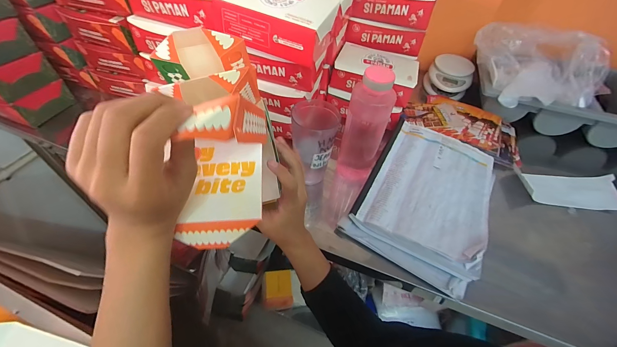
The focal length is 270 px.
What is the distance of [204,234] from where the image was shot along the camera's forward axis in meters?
0.26

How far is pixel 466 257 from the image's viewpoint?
0.38m

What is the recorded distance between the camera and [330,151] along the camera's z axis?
18.36 inches

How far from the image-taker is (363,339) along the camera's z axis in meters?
0.41

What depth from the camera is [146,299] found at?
0.734ft

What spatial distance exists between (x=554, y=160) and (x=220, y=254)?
1.08 metres

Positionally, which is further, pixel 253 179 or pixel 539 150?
pixel 539 150

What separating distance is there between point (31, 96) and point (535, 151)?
1.19 metres

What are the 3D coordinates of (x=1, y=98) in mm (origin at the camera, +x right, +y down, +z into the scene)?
(-592, -145, 517)

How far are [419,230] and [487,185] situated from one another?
20.2 cm

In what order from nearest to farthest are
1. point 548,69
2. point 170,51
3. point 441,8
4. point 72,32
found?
point 170,51, point 72,32, point 548,69, point 441,8

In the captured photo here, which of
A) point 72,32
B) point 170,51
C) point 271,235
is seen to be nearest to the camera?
point 170,51

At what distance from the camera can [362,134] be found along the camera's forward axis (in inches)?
18.56

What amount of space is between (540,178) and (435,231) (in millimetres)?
345

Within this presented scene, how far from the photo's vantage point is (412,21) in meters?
0.56

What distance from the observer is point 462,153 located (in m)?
0.55

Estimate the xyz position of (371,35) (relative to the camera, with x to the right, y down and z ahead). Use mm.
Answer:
(146, -318, 618)

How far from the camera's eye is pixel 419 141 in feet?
1.87

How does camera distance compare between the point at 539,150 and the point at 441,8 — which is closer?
the point at 539,150

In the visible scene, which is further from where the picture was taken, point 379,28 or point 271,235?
point 379,28

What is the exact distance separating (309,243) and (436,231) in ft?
0.67

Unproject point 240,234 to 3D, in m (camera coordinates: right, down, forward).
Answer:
(-0.065, 0.058, 0.257)

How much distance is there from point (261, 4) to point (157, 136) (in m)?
0.35
